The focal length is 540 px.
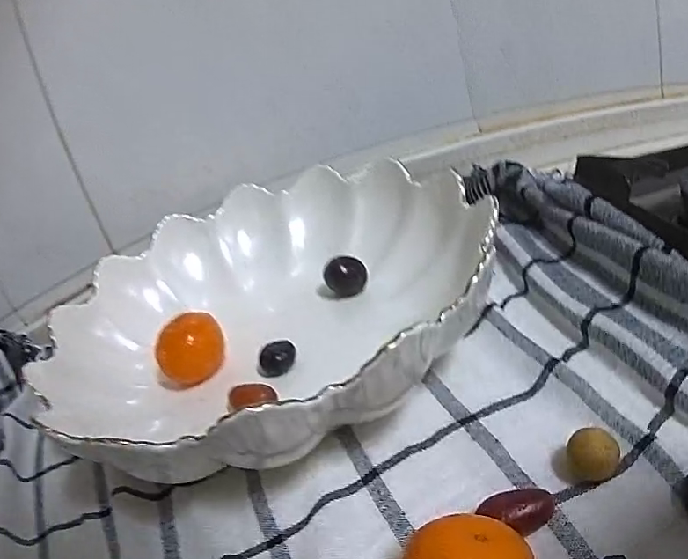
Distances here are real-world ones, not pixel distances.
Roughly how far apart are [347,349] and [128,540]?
16.0 centimetres

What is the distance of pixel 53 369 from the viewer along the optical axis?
289mm

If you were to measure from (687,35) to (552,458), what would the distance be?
1.888 feet

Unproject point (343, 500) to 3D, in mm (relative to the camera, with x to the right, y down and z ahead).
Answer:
(-2, 96, 223)

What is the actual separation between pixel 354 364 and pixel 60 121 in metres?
0.304

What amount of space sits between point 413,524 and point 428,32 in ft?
1.316

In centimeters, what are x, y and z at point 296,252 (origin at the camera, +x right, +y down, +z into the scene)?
(-3.7, -2.2, 41.5)

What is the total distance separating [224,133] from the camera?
427mm

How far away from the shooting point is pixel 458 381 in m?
0.269

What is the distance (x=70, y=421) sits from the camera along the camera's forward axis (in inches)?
9.81

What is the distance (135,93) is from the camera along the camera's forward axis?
0.389 meters

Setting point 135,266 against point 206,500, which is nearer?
point 206,500

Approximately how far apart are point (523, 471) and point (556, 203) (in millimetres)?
200

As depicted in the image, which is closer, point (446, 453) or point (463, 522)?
point (463, 522)

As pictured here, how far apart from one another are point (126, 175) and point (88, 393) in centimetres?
19.4

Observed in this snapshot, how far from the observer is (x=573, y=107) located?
512mm

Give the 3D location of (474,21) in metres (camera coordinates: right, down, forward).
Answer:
(0.106, -0.241, 0.445)

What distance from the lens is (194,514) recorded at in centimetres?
23.8

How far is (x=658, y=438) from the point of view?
0.198 metres

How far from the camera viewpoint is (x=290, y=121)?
44.0 centimetres

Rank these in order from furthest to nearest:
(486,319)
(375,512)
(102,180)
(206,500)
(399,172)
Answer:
(102,180) > (399,172) > (486,319) > (206,500) > (375,512)

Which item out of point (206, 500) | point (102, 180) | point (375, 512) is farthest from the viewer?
point (102, 180)

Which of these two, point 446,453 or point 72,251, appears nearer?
point 446,453
